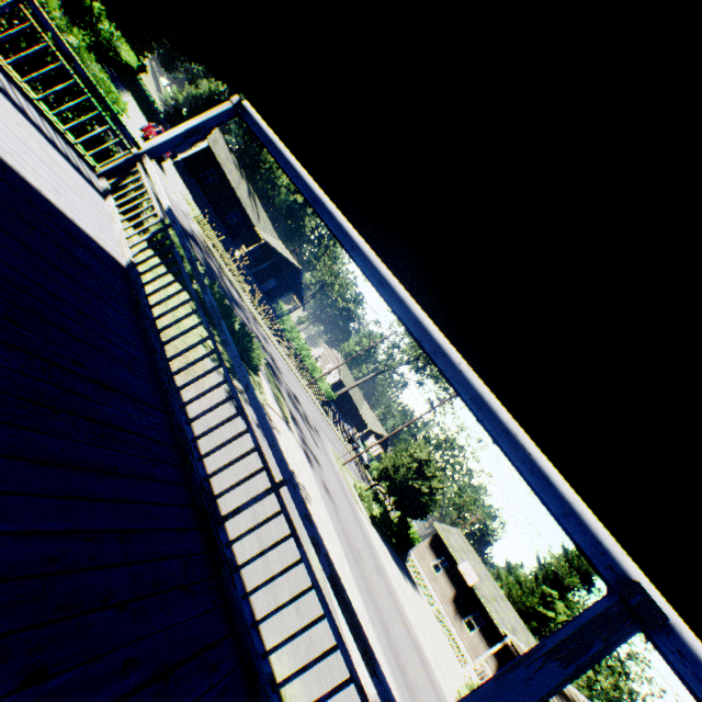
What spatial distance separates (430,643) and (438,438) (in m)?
51.3

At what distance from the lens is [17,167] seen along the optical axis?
4348mm

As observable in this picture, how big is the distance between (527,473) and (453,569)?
3661 centimetres

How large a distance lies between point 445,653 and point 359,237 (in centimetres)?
3150

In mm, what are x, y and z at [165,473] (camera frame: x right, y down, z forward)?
(-1963, 1291, 3705)

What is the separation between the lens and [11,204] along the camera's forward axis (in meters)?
3.80

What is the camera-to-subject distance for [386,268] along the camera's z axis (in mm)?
5043

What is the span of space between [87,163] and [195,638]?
329 inches

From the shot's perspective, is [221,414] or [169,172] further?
[169,172]

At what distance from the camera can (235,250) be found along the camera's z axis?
42.1m

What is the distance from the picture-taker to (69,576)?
7.13 feet

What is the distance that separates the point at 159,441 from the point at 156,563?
1.39m

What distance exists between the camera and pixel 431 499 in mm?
31984

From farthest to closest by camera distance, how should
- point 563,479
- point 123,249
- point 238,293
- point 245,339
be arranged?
1. point 238,293
2. point 245,339
3. point 123,249
4. point 563,479

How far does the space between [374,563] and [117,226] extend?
18623 millimetres

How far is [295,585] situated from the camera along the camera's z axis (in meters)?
7.65

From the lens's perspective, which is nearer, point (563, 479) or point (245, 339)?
point (563, 479)

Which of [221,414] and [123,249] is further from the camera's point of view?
[221,414]

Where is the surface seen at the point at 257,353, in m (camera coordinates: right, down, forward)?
(-4.29, 0.13, 16.05)

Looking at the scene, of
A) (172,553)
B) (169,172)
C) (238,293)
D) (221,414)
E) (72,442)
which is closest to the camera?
(72,442)

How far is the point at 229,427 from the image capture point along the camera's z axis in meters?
9.27

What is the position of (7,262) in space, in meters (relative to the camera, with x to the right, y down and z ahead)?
(-3.16, -0.81, 3.22)

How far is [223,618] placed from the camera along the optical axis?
10.8ft
